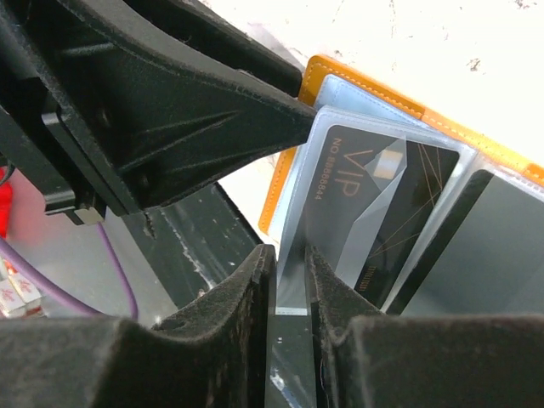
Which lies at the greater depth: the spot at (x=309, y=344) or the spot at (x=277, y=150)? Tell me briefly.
The spot at (x=309, y=344).
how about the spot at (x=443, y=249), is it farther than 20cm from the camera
no
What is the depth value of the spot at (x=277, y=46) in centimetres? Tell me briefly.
The camera is 19.0cm from the spot at (x=277, y=46).
